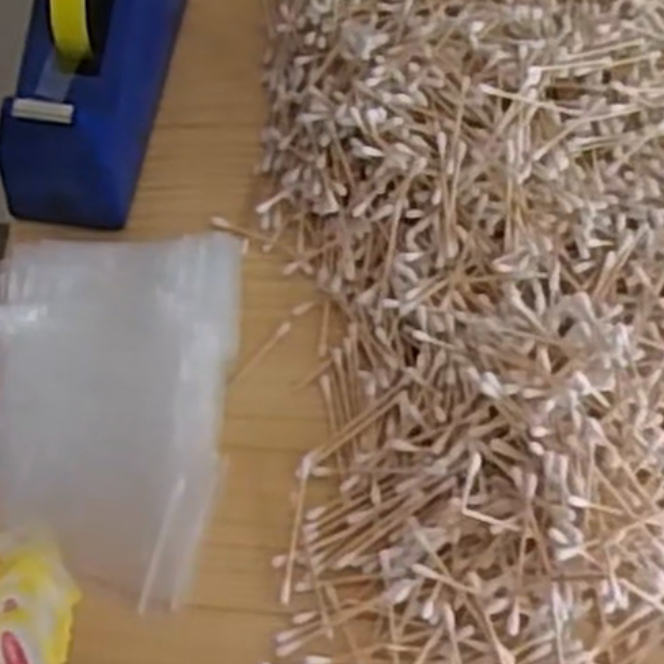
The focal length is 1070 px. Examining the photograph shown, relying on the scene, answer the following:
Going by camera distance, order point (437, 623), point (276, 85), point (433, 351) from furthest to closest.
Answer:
point (276, 85), point (433, 351), point (437, 623)

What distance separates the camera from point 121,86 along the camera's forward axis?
0.580 m

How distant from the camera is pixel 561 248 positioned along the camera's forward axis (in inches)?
22.94

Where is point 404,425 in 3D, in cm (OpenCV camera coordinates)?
(3.6, 4.6, 54.6)

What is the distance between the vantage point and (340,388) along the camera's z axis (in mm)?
567

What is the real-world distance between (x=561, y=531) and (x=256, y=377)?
0.175m

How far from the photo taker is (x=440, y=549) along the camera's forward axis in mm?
516

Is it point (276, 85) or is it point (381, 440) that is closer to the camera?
point (381, 440)

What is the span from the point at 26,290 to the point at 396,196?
20.7cm

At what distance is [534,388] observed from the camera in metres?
0.507

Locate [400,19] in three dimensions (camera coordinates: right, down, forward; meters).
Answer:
(0.043, -0.194, 0.658)

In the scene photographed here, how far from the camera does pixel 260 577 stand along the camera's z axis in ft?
1.768

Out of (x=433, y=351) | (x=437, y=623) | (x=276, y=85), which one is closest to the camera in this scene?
(x=437, y=623)

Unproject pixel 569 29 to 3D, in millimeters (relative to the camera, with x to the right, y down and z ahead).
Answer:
(142, -181, 640)

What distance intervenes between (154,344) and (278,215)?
0.391 ft

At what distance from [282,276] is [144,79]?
145 mm

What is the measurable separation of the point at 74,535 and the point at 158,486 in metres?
0.048

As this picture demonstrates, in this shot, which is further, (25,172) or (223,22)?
(223,22)

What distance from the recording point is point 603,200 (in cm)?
58.6

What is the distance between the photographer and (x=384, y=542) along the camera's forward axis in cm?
52.8

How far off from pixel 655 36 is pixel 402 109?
0.177 meters

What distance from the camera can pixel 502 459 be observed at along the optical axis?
523 mm

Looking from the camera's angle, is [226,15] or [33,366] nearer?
[33,366]
